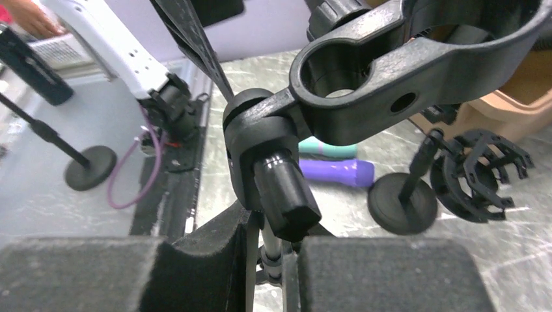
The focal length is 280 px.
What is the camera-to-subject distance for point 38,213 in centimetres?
56.7

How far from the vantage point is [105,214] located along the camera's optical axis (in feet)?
1.772

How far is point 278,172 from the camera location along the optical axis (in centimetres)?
6.5

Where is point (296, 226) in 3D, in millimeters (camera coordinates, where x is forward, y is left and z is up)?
(67, -4, -17)

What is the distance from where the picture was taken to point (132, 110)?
2.320 ft

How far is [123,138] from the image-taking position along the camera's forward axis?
0.653 meters

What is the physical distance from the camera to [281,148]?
6.8 centimetres

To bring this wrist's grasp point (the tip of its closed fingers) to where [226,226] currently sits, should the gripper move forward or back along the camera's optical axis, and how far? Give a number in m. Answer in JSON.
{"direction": "back", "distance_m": 0.062}

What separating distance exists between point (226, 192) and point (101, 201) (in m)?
0.257

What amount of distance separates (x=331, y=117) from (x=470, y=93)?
0.113ft

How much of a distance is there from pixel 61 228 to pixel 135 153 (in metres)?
0.195

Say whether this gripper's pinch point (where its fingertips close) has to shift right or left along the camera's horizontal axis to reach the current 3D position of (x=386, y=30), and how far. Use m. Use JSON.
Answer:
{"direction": "right", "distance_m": 0.030}

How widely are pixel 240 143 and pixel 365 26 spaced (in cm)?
4.1

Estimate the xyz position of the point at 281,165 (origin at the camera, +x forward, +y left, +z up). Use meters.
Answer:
(0.066, 0.000, -0.003)

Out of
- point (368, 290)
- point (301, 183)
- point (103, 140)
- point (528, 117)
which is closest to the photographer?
point (368, 290)

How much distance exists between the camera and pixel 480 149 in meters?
0.299

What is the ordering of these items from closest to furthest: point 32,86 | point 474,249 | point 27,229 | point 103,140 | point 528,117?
point 528,117, point 474,249, point 27,229, point 103,140, point 32,86

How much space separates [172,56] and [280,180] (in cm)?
85.8

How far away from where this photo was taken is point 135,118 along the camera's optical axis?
688mm

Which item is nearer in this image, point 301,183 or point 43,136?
point 301,183

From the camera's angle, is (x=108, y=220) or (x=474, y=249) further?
(x=108, y=220)

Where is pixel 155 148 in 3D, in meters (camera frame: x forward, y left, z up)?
(0.603, 0.268, 0.013)

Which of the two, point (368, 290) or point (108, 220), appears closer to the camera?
point (368, 290)

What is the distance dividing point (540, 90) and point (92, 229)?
855 mm

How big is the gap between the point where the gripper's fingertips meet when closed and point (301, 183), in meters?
0.084

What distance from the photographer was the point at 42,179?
618mm

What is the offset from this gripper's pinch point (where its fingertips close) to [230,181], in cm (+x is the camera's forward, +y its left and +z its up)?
(39.9, 9.3, -3.2)
